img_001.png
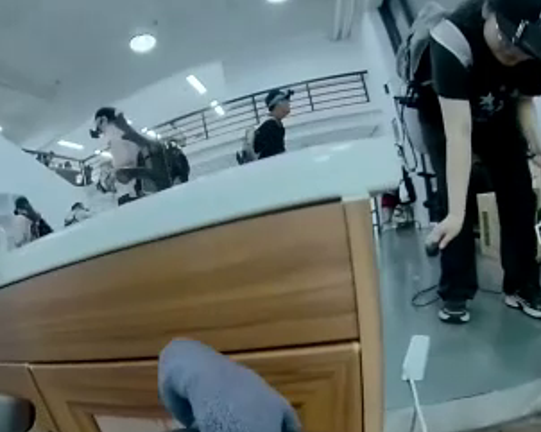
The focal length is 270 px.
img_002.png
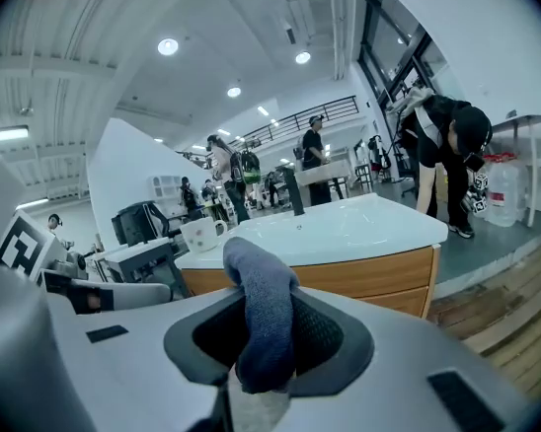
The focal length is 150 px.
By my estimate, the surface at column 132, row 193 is 245 cm from the camera.
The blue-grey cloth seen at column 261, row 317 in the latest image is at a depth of 8 cm.
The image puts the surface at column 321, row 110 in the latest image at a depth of 493 cm.
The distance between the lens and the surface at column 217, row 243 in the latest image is 42 cm.
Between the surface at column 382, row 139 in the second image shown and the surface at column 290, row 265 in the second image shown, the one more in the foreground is the surface at column 290, row 265 in the second image shown.
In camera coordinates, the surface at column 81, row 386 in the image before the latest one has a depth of 15 cm.
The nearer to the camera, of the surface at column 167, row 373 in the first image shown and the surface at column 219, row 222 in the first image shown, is the surface at column 167, row 373 in the first image shown.
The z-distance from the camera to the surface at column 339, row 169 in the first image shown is 14 cm.
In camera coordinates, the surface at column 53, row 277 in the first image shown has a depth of 16 cm.
